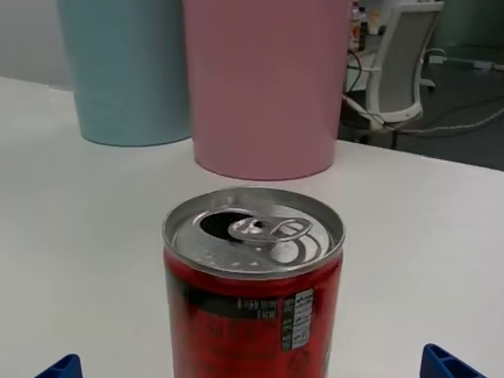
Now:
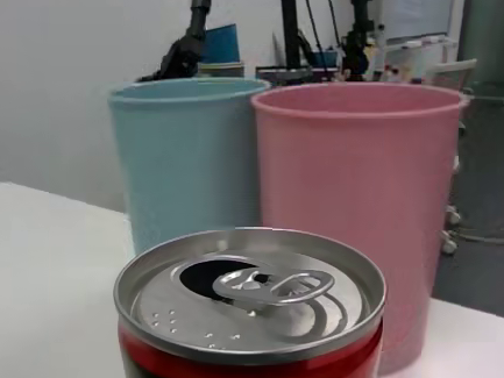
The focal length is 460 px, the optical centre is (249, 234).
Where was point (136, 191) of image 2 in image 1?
[72, 13]
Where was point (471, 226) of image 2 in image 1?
hidden
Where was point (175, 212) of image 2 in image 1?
[108, 33]
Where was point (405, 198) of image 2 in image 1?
out of view
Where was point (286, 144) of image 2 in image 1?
out of view
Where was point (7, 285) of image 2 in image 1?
out of view
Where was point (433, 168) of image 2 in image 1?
out of view
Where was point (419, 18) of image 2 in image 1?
out of view
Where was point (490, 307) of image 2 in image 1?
hidden
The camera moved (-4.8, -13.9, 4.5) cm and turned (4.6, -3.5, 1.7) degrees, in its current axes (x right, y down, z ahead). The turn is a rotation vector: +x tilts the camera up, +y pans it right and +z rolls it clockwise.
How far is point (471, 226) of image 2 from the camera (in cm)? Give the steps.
Same point in image 1: hidden, so can't triangulate
Estimated depth ≈ 265.0 cm
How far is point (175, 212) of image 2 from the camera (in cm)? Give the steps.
Same point in image 1: (108, 33)
Lens distortion: small
Corrected for the turn = (108, 33) rotated by (-4.6, 3.5, -1.7) degrees = (137, 82)
Parallax in y = 82 - 212 = -130 px
Pixels from centre = 82 - 234 = -152 px
Depth = (focal length × move down - pixels from centre × move ahead) / parallax = (460 × (-13.9) - (-152) × 4.5) / (-130) = (-6394 - (-684)) / (-130) = -5710 / (-130) = 43.9 cm
